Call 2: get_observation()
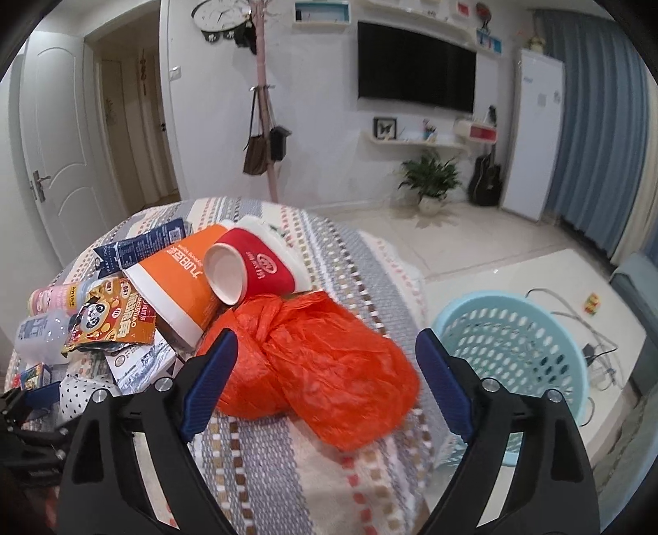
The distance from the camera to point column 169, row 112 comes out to 118.3 cm.
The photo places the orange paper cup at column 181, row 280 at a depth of 17.9 cm.
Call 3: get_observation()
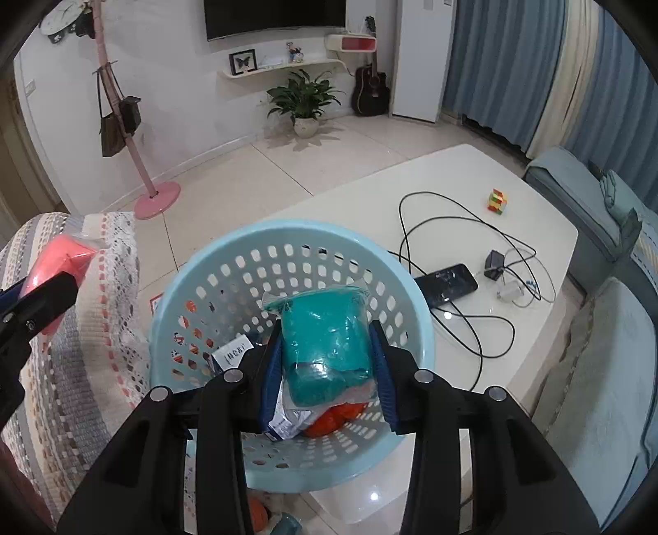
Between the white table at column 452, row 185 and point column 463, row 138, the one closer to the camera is the white table at column 452, row 185.
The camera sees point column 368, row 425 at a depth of 20.5 cm.
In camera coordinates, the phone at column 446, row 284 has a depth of 50.8 cm.
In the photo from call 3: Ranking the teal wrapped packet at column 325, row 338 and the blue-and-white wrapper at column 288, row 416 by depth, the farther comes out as the blue-and-white wrapper.
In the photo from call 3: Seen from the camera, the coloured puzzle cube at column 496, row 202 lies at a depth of 65.4 cm.
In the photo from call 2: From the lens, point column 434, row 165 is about 170.1 cm away.
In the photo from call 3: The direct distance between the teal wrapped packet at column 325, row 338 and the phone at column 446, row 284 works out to 48.5 cm.
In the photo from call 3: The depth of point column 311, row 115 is 156.8 cm.
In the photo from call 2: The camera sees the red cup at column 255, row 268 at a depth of 18.8 cm.
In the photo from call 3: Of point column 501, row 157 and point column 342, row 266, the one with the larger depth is point column 501, row 157.
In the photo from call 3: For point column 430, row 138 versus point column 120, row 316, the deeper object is point column 430, row 138.
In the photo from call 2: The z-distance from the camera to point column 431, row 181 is 167.9 cm.
